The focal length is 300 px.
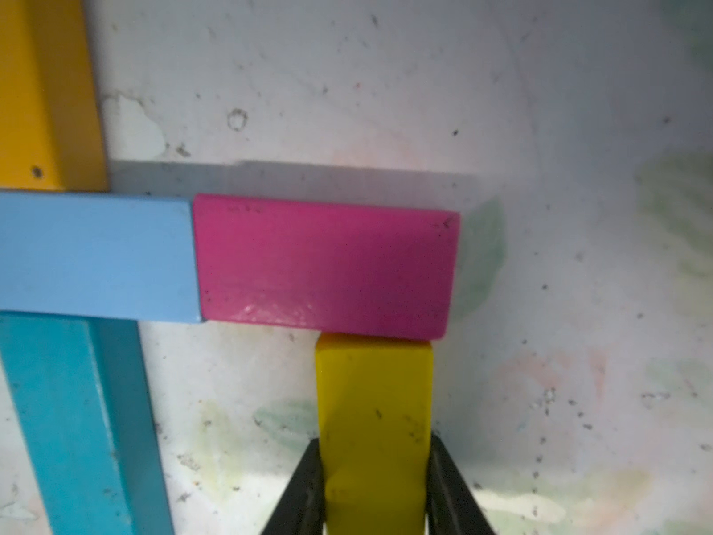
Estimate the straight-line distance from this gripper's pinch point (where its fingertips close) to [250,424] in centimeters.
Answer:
3.8

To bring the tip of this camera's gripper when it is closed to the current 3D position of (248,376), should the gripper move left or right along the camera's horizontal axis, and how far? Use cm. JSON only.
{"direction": "left", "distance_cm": 3.7}

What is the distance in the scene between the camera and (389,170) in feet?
0.253

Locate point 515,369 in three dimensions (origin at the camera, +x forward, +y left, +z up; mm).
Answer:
(85, -46, -28)

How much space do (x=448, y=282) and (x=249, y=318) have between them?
4.7cm

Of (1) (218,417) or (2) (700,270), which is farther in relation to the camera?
(1) (218,417)

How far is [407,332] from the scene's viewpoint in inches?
2.77

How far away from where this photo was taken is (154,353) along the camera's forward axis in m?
0.096

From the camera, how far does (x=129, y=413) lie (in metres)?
0.092

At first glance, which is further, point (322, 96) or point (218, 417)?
point (218, 417)

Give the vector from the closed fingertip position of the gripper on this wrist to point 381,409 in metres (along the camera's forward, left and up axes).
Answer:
(-0.018, -0.003, 0.019)

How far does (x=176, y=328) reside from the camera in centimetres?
9.3

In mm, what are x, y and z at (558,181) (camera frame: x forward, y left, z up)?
(74, -50, 20)

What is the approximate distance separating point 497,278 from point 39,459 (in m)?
0.144

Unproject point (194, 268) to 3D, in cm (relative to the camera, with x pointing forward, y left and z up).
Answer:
(7.1, 3.8, 0.0)

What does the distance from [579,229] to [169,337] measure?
120 millimetres

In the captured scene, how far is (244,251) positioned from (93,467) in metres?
0.083

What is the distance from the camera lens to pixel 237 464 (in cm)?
10.3

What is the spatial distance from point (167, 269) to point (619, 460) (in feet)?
0.451

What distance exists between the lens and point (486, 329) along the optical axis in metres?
0.084

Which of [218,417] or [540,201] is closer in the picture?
[540,201]

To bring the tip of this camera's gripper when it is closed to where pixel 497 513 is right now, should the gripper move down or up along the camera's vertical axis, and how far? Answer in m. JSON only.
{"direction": "down", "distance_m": 0.023}

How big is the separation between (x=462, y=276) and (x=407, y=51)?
0.053 m

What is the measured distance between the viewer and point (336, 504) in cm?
8.2

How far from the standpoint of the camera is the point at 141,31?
75 mm
